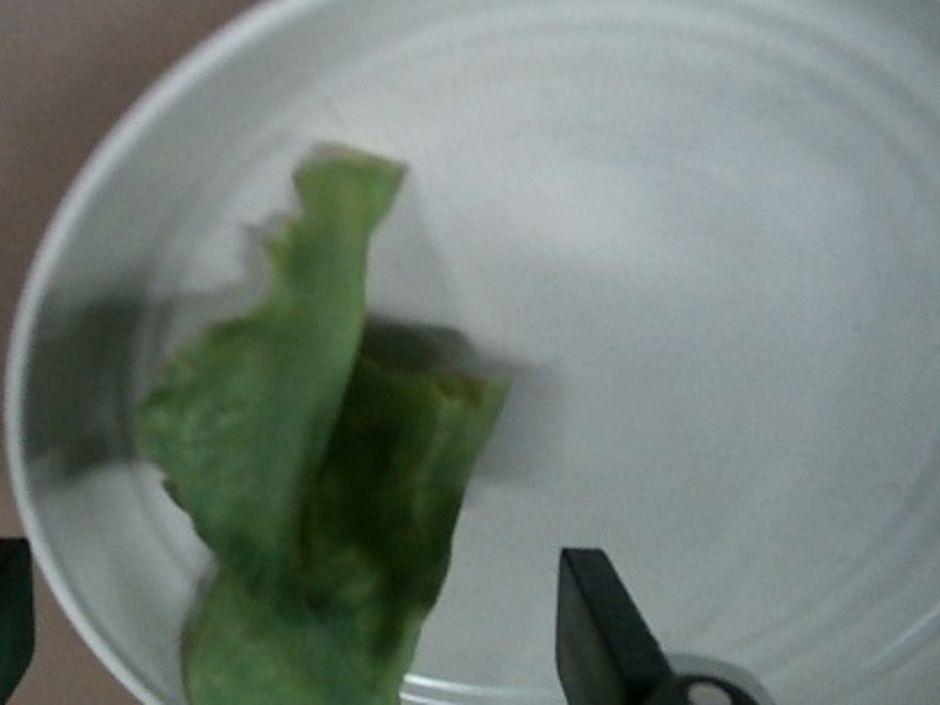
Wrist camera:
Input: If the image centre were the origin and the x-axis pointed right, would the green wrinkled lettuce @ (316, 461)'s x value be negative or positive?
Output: negative
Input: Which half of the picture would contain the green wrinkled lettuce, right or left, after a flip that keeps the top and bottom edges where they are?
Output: right
